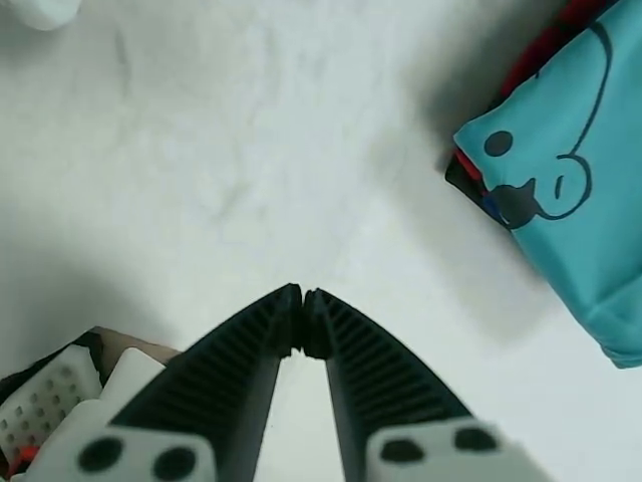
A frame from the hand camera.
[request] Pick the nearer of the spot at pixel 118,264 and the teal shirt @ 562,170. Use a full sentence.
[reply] In the comparison between the spot at pixel 118,264 and the teal shirt @ 562,170, the closer to the camera is the teal shirt @ 562,170.
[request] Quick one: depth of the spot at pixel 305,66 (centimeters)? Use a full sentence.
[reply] From the lens, the spot at pixel 305,66 is about 21.6cm away.
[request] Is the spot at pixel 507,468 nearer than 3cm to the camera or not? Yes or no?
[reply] No.
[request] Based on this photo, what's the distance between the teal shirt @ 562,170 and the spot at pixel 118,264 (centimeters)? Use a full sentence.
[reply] Taking depth into account, the teal shirt @ 562,170 and the spot at pixel 118,264 are 21.3cm apart.
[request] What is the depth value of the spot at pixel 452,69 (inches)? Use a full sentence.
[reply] The range from the camera to the spot at pixel 452,69 is 8.9in.
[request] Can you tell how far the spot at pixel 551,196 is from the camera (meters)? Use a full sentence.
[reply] The z-distance from the camera to the spot at pixel 551,196 is 0.193m.
